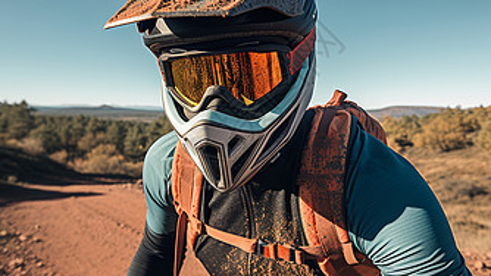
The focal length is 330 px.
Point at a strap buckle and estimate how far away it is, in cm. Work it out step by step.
Pixel: (280, 251)
Edges: (256, 247), (303, 257)
Size in the image = √((303 − 256)² + (257 − 247)²) = 48 px
True size ≈ 6.5 cm
Depth = focal length × true size ÷ size in the image = 330 × 6.5 ÷ 48 = 44.7 cm
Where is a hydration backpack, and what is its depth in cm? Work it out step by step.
Pixel: (310, 200)
Edges: (177, 232), (385, 143)
Size in the image = √((385 − 177)² + (232 − 143)²) = 226 px
True size ≈ 29.9 cm
Depth = focal length × true size ÷ size in the image = 330 × 29.9 ÷ 226 = 43.7 cm
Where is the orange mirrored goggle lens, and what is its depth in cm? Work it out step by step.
Pixel: (227, 75)
Edges: (172, 77), (282, 74)
Size in the image = √((282 − 172)² + (77 − 74)²) = 110 px
True size ≈ 15.8 cm
Depth = focal length × true size ÷ size in the image = 330 × 15.8 ÷ 110 = 47.4 cm
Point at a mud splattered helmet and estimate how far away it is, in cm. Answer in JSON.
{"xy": [231, 53], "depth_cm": 46.1}
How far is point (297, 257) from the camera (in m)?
0.44
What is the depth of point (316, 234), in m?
0.43
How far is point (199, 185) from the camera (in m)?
0.52
